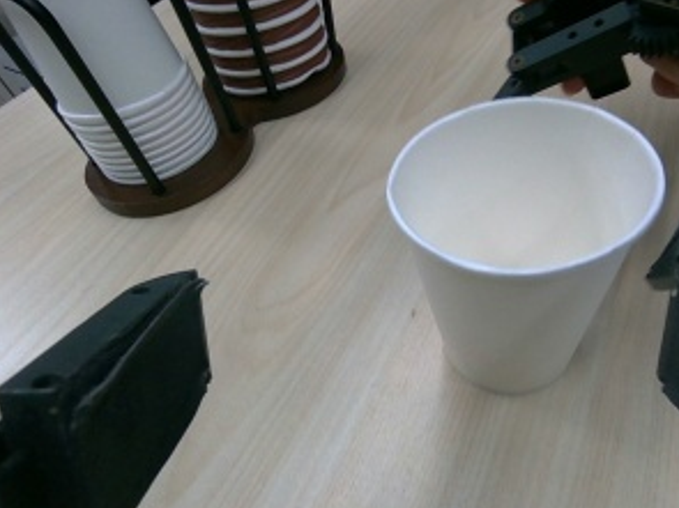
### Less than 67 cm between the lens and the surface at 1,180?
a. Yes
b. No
a

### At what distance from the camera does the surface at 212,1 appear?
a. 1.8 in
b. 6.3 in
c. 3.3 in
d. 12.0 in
d

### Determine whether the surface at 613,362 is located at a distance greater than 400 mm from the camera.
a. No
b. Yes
a

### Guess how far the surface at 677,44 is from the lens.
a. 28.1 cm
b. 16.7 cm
b

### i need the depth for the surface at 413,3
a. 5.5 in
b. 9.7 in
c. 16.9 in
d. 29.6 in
c

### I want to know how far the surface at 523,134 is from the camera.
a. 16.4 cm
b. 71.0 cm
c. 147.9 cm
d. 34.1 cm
a

